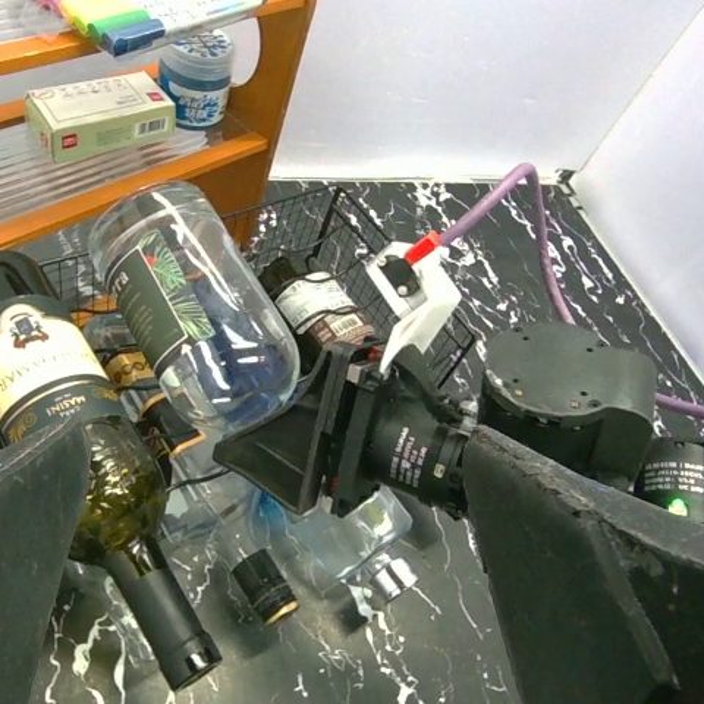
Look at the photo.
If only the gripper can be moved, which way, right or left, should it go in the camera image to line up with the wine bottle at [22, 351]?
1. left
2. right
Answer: 1
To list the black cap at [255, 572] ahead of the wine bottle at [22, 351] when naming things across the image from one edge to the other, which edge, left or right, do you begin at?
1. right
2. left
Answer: 1
